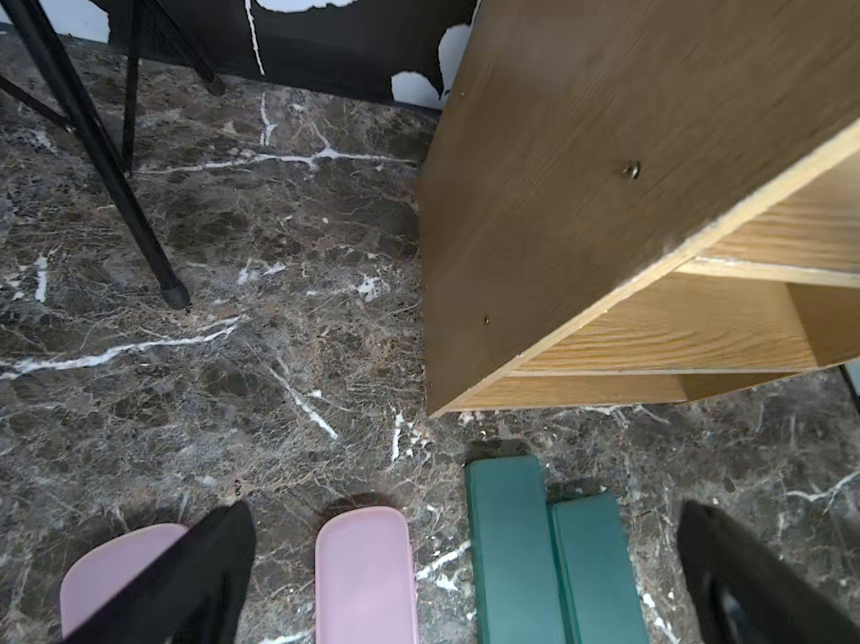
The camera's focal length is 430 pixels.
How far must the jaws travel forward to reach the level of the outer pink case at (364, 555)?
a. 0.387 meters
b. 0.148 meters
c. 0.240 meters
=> b. 0.148 meters
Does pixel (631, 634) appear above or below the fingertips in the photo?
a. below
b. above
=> a. below
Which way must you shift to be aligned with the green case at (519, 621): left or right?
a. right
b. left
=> a. right
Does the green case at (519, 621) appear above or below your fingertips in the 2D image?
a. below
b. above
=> a. below
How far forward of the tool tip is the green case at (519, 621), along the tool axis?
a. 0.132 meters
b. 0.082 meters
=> a. 0.132 meters
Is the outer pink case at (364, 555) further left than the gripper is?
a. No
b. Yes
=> b. Yes
